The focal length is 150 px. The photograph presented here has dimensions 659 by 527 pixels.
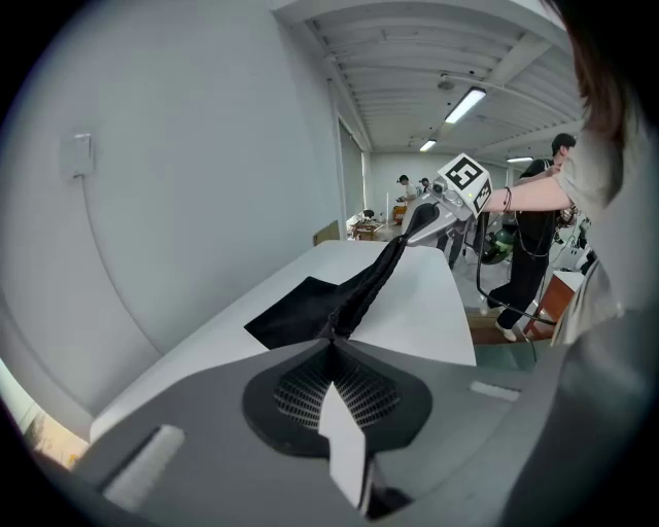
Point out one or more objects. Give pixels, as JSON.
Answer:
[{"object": "narrow bunched band", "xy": [365, 294]}, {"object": "wall", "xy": [186, 186]}]

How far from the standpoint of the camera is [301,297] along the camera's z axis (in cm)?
41.0

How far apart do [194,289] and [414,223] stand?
62.1 cm

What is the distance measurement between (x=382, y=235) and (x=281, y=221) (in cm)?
411.3

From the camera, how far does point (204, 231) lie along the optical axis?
419 mm

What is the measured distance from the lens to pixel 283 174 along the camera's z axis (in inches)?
31.13

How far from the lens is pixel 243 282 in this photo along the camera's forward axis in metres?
0.58

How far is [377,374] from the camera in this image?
0.06 meters

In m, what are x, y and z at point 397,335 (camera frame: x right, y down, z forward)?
(0.142, 0.152, 0.279)

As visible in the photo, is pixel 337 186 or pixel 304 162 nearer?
pixel 304 162

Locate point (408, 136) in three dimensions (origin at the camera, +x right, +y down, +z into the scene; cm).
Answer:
(238.3, -368.9, 352.9)

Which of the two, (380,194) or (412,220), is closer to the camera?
(412,220)

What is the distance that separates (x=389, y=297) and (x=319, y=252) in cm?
42.4

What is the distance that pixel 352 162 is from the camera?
352.6 centimetres

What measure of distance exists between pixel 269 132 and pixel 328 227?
99.4 cm

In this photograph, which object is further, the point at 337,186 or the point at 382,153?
the point at 382,153

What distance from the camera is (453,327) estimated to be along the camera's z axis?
0.857 ft

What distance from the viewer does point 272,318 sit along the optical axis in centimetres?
34.8
